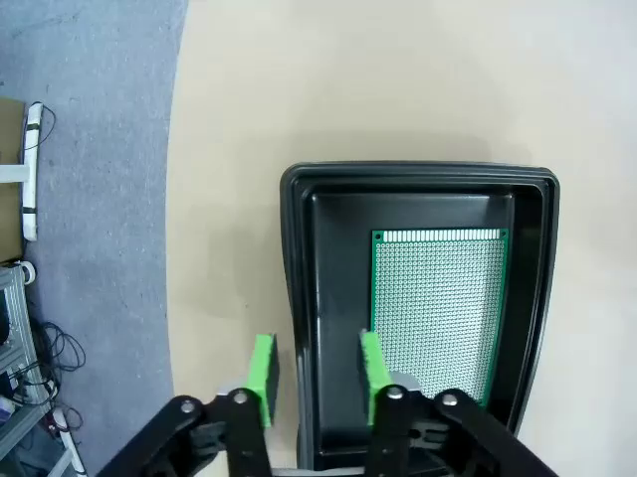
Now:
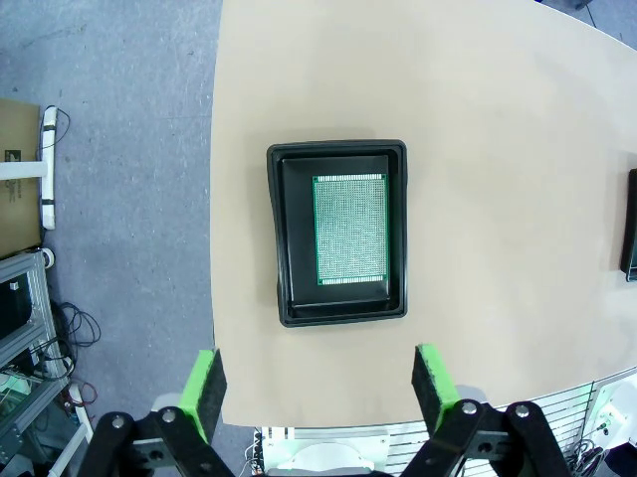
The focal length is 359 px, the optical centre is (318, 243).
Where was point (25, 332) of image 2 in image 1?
[3, 354]
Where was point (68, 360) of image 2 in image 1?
[51, 383]
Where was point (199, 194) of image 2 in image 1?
hidden
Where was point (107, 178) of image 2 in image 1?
[94, 186]
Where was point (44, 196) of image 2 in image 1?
[25, 203]
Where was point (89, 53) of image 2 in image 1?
[79, 44]
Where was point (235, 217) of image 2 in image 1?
[219, 299]
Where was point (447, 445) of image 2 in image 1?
on the gripper
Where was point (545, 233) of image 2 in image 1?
out of view
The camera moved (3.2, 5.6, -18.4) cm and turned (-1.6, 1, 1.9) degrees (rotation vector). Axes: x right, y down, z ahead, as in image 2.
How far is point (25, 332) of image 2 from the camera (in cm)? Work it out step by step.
Same point in image 1: (3, 354)
Lens distortion: too large to triangulate
Estimated depth ~ 100.1 cm
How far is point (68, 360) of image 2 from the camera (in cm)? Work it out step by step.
Same point in image 1: (51, 383)
Lens distortion: too large to triangulate
Estimated depth ~ 124.8 cm
